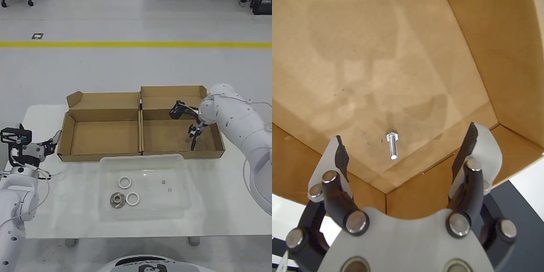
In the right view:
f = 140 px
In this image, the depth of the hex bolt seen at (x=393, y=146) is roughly fifteen centimetres.
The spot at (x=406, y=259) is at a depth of five centimetres.
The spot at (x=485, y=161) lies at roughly nine centimetres from the camera.
